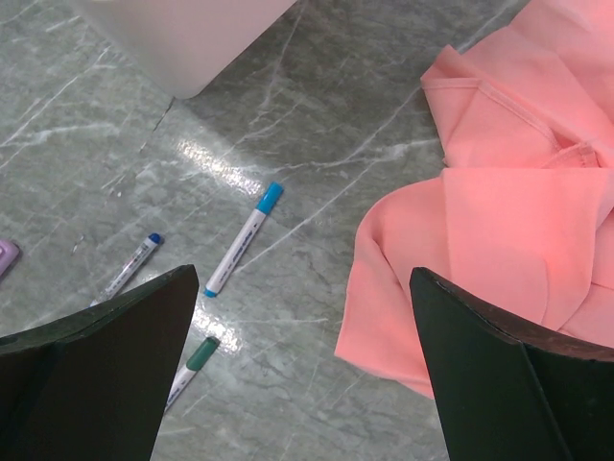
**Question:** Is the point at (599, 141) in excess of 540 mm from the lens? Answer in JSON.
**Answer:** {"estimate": false}

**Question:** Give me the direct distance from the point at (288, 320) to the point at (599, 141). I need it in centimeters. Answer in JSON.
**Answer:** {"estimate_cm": 29.3}

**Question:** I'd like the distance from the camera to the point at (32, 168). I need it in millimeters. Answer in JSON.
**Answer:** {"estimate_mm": 407}

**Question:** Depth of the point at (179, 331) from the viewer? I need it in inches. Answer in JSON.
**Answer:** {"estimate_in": 5.3}

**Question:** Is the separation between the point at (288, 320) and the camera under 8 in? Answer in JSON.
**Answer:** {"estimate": false}

